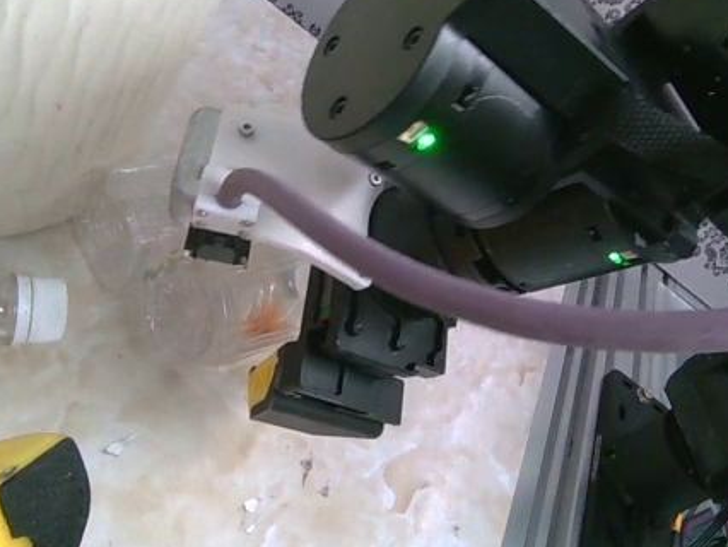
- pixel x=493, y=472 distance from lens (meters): 0.445
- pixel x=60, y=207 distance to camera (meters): 0.377
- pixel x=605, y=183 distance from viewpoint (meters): 0.186
